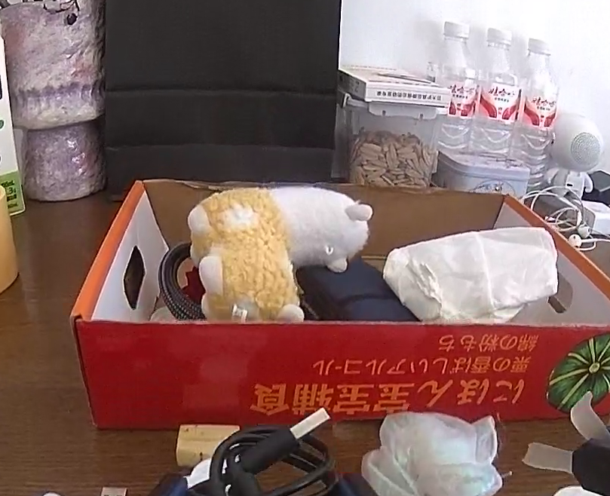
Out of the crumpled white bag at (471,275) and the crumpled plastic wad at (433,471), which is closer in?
It's the crumpled plastic wad.
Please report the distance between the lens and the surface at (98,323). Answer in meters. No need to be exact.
I'd say 0.25 meters.
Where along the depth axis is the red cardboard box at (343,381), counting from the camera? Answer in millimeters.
The camera is 279 millimeters from the red cardboard box at (343,381).
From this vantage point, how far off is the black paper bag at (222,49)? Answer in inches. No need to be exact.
Approximately 23 inches.
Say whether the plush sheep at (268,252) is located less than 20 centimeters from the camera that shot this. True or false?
False
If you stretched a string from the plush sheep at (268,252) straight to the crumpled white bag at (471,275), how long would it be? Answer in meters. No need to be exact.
The distance is about 0.12 meters.
